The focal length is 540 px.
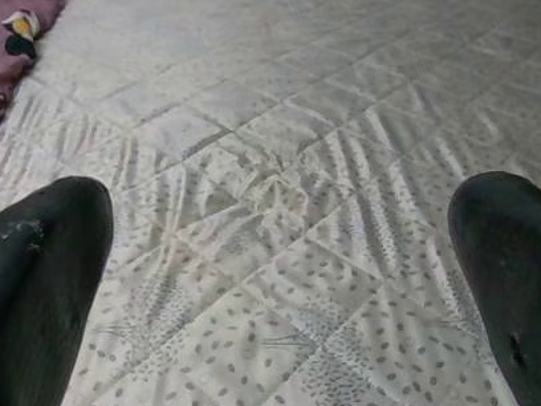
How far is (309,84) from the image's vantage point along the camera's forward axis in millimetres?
789

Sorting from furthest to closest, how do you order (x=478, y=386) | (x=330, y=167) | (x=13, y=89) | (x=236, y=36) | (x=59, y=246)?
(x=236, y=36) → (x=13, y=89) → (x=330, y=167) → (x=478, y=386) → (x=59, y=246)

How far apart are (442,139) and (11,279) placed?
0.685 meters

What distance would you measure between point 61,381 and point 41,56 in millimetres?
858

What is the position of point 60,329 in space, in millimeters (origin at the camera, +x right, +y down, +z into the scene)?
(-31, 18, 79)

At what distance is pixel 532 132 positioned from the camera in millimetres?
716

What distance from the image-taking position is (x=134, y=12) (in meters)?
0.956

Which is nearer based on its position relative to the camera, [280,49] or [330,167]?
[330,167]

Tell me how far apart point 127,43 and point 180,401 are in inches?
24.96

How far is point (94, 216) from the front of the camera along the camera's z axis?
0.307ft

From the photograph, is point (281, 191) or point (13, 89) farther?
point (13, 89)

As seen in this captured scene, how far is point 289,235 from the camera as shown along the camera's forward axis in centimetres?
55.8

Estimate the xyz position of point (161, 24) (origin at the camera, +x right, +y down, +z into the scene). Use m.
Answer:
(-0.193, -0.313, 0.926)

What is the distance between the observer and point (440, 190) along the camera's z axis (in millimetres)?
619

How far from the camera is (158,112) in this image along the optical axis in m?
0.722

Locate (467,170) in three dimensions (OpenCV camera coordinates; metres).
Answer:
(0.232, -0.039, 0.648)

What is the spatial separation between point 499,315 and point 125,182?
1.848 ft

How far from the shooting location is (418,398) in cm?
43.1

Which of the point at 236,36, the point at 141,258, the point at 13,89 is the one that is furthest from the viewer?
the point at 236,36

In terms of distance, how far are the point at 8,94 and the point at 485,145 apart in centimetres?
64.5

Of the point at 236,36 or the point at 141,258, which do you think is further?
the point at 236,36

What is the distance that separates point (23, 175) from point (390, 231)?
41.8cm

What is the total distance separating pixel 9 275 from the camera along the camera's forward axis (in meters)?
0.064
